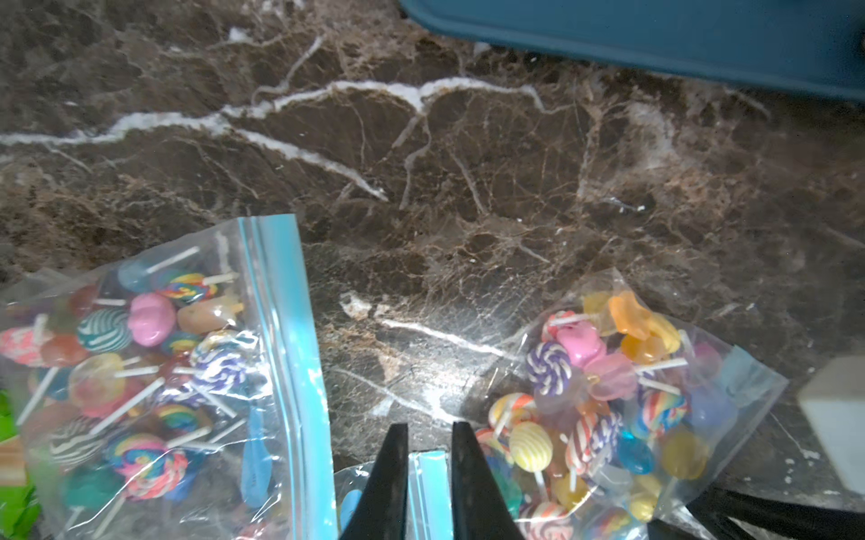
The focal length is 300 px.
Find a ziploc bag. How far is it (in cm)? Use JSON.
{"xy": [626, 403], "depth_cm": 14.0}
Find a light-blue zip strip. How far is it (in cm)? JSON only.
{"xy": [275, 229], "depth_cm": 13.3}
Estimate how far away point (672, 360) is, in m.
0.147
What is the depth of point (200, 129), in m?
0.152
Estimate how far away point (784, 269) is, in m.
0.148
